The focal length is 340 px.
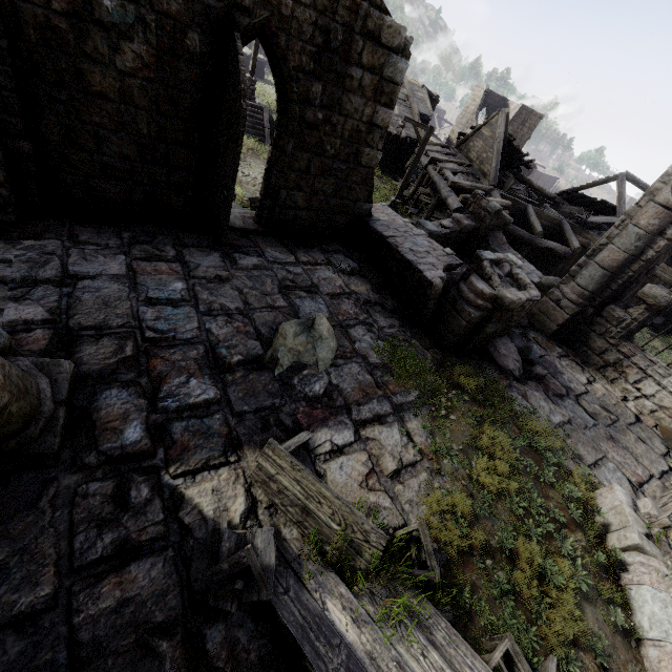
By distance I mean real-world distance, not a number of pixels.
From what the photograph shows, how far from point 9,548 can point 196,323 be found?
11.7 ft

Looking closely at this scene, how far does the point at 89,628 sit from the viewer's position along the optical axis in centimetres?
296

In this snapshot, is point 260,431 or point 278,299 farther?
point 278,299

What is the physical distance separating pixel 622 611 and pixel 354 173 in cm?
996

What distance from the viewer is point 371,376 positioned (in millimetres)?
6527

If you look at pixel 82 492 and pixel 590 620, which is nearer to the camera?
pixel 82 492

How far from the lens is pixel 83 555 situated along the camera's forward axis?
326 centimetres

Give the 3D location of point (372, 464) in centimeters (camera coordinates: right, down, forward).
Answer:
(56, 197, 515)

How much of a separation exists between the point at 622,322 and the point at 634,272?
4.77 ft

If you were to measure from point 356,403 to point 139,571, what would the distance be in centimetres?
364

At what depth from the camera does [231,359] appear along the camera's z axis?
557 centimetres

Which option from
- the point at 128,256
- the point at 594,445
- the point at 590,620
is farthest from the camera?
the point at 594,445

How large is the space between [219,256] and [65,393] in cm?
458

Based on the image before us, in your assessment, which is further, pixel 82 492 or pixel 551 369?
pixel 551 369

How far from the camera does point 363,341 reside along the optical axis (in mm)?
7203

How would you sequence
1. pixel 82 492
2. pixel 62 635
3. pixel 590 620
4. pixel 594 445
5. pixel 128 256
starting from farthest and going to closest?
pixel 594 445
pixel 128 256
pixel 590 620
pixel 82 492
pixel 62 635

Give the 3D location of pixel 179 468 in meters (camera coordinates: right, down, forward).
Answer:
(-1.92, 1.63, 4.12)

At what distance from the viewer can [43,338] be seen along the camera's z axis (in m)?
4.64

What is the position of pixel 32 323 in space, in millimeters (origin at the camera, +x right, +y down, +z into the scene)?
(-4287, -170, 4738)

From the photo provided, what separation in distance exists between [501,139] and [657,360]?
15055 millimetres

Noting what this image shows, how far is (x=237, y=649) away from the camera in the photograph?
3203 millimetres

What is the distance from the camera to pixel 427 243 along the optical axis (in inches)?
355

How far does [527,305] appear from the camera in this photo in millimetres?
7781
